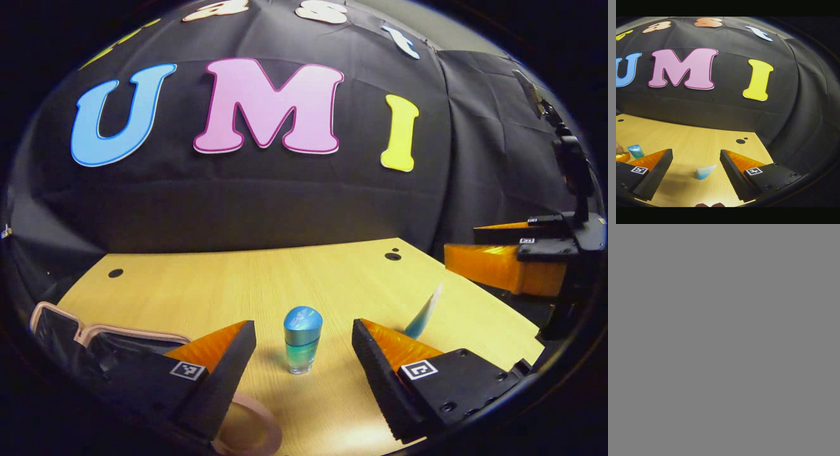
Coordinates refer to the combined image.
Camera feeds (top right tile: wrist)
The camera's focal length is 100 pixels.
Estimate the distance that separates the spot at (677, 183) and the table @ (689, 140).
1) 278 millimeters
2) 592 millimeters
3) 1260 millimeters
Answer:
1
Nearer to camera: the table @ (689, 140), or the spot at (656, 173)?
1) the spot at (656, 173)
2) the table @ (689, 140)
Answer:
1
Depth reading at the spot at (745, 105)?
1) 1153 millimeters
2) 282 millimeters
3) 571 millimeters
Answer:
3
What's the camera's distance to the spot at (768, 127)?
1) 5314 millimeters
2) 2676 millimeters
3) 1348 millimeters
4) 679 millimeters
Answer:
4
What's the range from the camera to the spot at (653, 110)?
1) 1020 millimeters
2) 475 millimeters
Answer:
2
